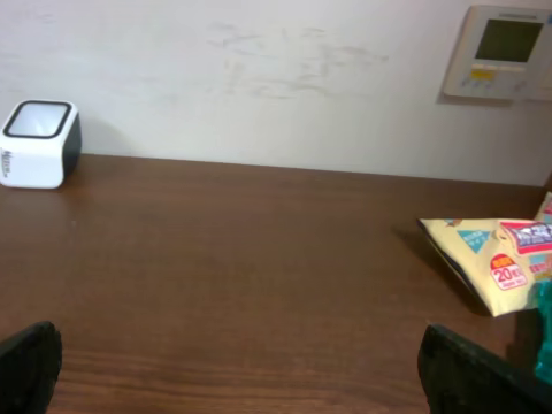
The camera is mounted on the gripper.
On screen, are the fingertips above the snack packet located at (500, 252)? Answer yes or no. No.
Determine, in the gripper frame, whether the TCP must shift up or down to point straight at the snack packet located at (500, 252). down
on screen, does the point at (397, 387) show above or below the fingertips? Below.
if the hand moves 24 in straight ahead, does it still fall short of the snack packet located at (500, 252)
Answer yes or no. No.
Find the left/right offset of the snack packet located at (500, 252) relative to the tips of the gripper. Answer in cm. 27.2 to the right
